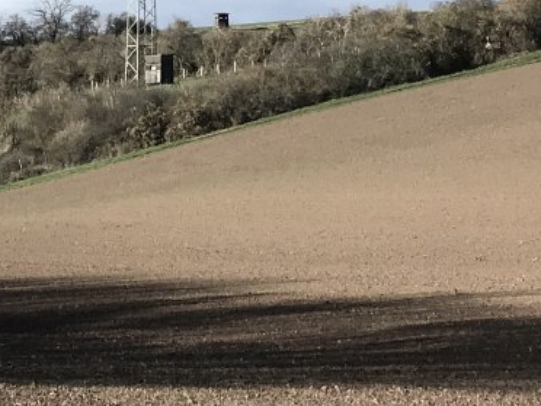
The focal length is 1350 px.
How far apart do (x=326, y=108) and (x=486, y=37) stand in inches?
531

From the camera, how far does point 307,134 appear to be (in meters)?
58.0

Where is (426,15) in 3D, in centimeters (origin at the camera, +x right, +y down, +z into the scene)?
(813, -1010, 7486)

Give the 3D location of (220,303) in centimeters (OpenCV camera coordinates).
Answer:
(-102, 192, 2606)

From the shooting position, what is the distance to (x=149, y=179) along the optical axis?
5388 cm

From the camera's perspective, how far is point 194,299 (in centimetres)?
2688

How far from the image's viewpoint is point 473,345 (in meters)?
20.0

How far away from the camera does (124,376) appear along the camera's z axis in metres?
16.6

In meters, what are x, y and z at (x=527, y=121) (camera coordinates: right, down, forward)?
(9.48, -3.09, 53.27)

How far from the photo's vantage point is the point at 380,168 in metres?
49.3

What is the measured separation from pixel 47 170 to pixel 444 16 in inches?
921

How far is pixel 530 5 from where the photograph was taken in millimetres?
74019

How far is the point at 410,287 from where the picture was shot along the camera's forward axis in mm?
27893

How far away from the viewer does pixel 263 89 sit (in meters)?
68.3

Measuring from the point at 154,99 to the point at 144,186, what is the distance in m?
16.1

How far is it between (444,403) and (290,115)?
50472 millimetres

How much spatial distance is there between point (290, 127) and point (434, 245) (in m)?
26.5

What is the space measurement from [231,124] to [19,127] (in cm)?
1133
